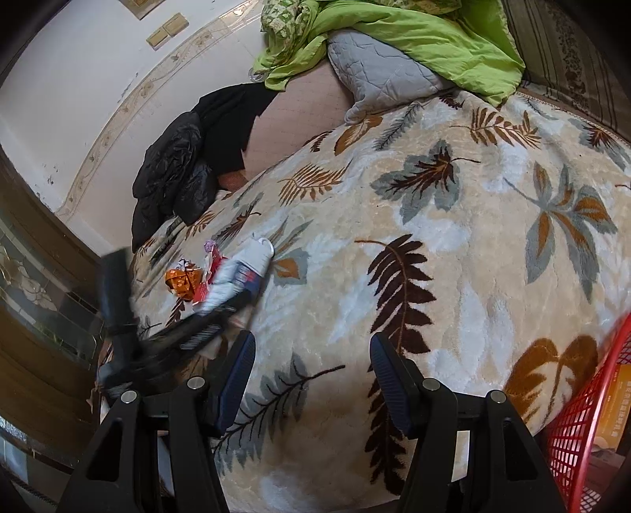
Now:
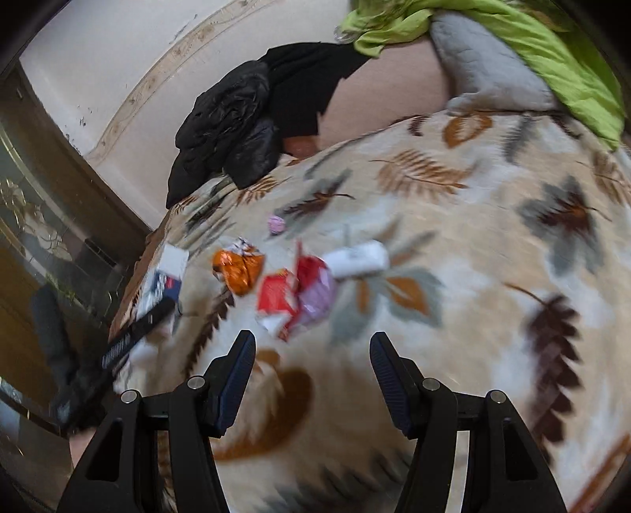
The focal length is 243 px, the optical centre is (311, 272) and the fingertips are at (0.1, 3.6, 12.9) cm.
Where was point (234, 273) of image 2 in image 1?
[180, 283]
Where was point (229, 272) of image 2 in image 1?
[176, 284]
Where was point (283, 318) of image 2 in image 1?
[209, 305]
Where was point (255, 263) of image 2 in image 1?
[194, 274]
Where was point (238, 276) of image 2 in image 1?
[182, 285]
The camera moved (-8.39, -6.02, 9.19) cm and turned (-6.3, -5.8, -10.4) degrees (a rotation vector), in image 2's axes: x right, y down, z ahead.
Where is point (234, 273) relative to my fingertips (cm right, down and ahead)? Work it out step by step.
In image 1: (180, 283)
Lens distortion: too large to triangulate
Estimated depth: about 29.3 cm
Right of the camera: about -9.5 cm
Down from the camera: about 0.1 cm
Offset = (right, down, depth) - fingertips = (-9.5, 0.1, 29.3) - (0.1, 3.6, 12.9) = (-9.6, -3.5, 16.4) cm
Is that point where the fingertips would close? no
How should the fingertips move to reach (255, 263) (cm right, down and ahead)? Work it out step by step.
In image 1: (194, 274)
Lens distortion: small
Corrected for the turn = (194, 274) rotated by (6.3, 5.8, 10.4) degrees = (226, 229)
Disparity in y = 229 - 263 = -34 px
Pixels from centre = 229 - 272 = -43 px
Depth = (focal length * move down - pixels from centre * move ahead) / disparity = (243 * (-6.02) - (-43) * 9.19) / (-34) = (-1462.86 - (-395.17)) / (-34) = -1067.69 / (-34) = 31.4 cm
Right of the camera = (x - centre x) * depth / focal length = (255 - 311) * 31.4 / 243 = -7.2 cm
Down from the camera = (y - centre y) * depth / focal length = (263 - 272) * 31.4 / 243 = -1.2 cm
Offset = (right, down, depth) - fingertips = (-7.2, -1.2, 31.4) - (0.1, 3.6, 12.9) = (-7.3, -4.8, 18.5) cm
Is that point where the fingertips would close? no
